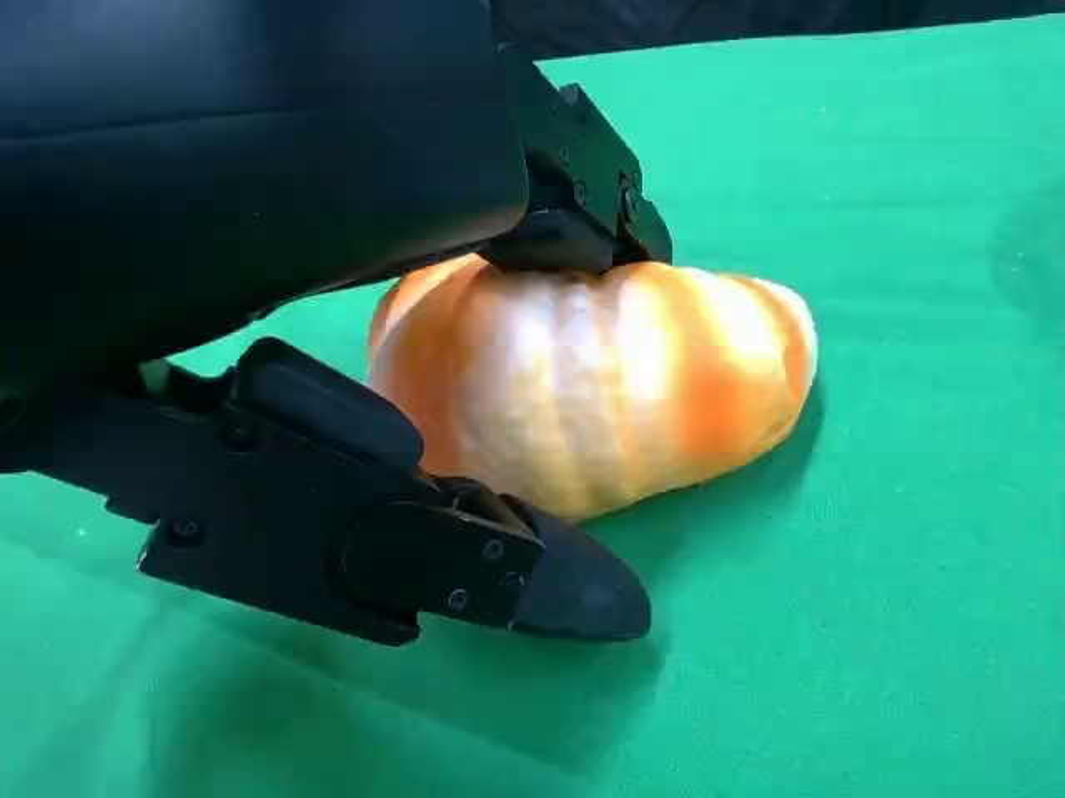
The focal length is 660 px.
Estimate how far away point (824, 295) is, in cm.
19.6
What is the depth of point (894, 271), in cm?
20.0
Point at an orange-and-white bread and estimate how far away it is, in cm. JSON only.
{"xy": [618, 389], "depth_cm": 12.1}
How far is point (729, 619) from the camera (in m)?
0.120
